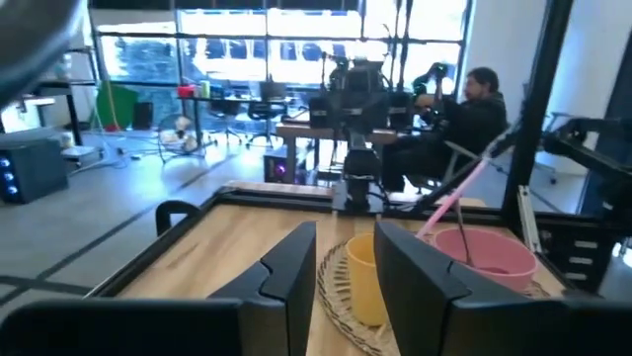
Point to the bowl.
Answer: 486,251
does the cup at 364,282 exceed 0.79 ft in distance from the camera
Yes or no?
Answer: Yes.
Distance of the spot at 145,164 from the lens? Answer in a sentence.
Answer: I'd say 13.3 ft.
